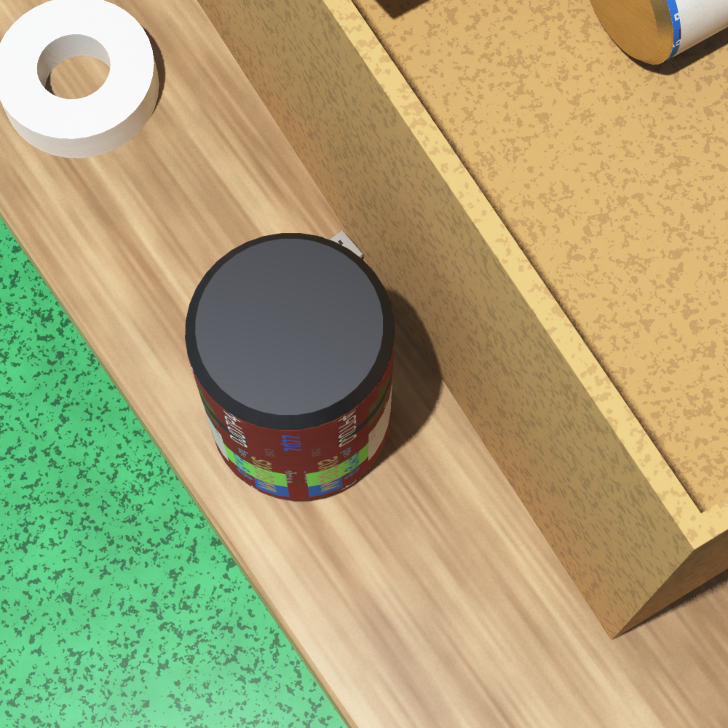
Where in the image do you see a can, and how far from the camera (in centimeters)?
(293,363), 56.1 centimeters

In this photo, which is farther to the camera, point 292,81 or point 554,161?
point 554,161

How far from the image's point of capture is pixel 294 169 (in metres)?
0.706

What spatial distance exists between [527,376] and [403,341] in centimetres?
13.7

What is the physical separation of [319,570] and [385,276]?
0.409 ft

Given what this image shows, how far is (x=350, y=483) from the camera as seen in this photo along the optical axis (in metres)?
0.652

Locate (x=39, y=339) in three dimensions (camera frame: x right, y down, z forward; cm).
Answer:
(-30.0, -2.3, 149.2)

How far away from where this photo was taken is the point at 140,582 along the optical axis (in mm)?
1419

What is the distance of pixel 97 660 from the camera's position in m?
1.397

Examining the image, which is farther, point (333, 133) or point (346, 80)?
point (333, 133)

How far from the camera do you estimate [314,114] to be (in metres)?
0.637

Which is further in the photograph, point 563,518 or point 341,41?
point 563,518

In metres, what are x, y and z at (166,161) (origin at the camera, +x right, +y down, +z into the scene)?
(-0.087, -0.089, 0.708)

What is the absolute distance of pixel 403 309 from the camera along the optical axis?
674 mm

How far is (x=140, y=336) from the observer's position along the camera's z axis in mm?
681

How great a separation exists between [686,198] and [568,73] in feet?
0.255

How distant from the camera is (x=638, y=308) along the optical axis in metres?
0.682

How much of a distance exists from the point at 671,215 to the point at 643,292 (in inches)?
1.51
